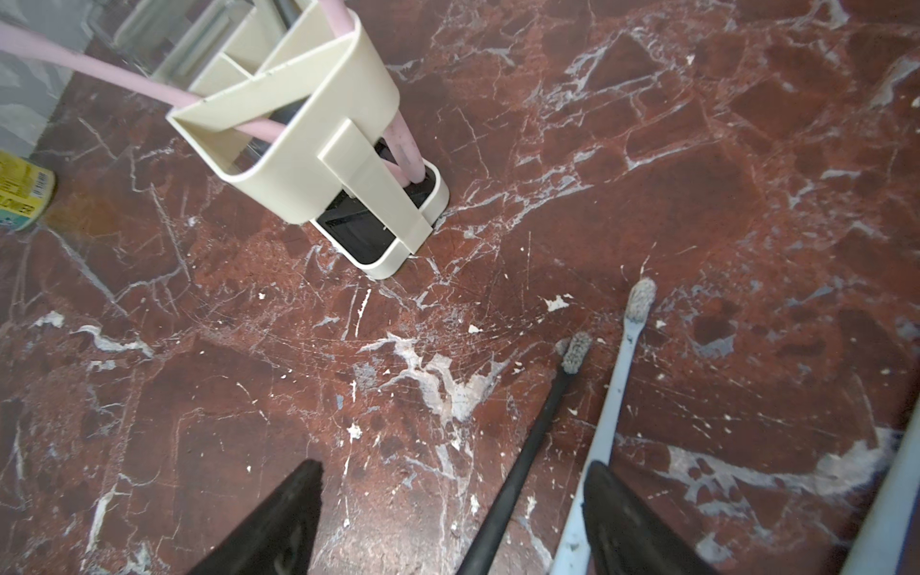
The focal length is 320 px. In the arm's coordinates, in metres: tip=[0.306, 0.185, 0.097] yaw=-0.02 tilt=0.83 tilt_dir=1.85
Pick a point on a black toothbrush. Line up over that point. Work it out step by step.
Black toothbrush: pixel (480, 554)
Where the gripper would land: (501, 442)
Offset right in the picture ≈ -0.011 m
Offset up in the picture ≈ -0.047 m
Picture right, in the arm's axes = (cos(yaw), sin(yaw)) = (cos(-0.02), sin(-0.02)) = (1.000, -0.020)
Picture up, in the arm's axes = (-sin(yaw), cos(yaw)) = (0.020, 1.000)
Move = offset right * picture right + offset up * picture up = -0.011 * (1.000, -0.020) + (-0.047) * (0.020, 1.000) = (-0.012, -0.047) m
Target = tip + move = (0.306, 0.185) + (-0.012, -0.047) = (0.294, 0.138) m
Length of the move = sqrt((-0.012)^2 + (-0.047)^2) = 0.049 m
Already lined up (within 0.02 m)? 0.049 >= 0.02, so no
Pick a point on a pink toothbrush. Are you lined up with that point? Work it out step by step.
Pink toothbrush: pixel (151, 88)
Where the gripper would land: (501, 442)
Offset right in the picture ≈ -0.123 m
Offset up in the picture ≈ 0.137 m
Picture right, in the arm's axes = (cos(yaw), sin(yaw)) = (cos(-0.02), sin(-0.02)) = (1.000, -0.020)
Picture up, in the arm's axes = (-sin(yaw), cos(yaw)) = (0.020, 1.000)
Move = offset right * picture right + offset up * picture up = -0.123 * (1.000, -0.020) + 0.137 * (0.020, 1.000) = (-0.120, 0.139) m
Target = tip + move = (0.306, 0.185) + (-0.120, 0.139) = (0.186, 0.324) m
Length of the move = sqrt((-0.120)^2 + 0.139^2) = 0.184 m
Lined up (within 0.02 m)? 0.184 >= 0.02, so no
